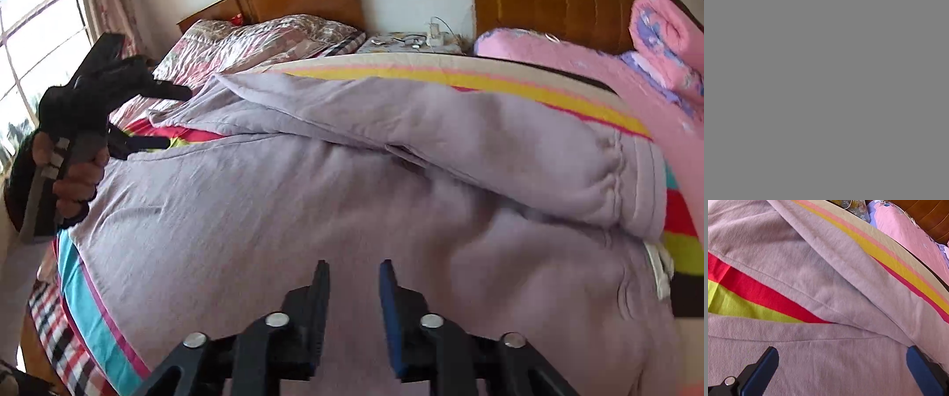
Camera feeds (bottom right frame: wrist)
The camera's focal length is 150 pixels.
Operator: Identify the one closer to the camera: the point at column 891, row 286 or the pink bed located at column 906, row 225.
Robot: the point at column 891, row 286
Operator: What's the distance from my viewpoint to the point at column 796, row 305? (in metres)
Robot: 0.175 metres
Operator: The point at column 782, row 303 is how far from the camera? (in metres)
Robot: 0.170 metres
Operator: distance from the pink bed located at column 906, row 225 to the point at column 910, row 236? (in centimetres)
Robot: 14.4 centimetres
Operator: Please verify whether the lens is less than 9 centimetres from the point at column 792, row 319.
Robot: no
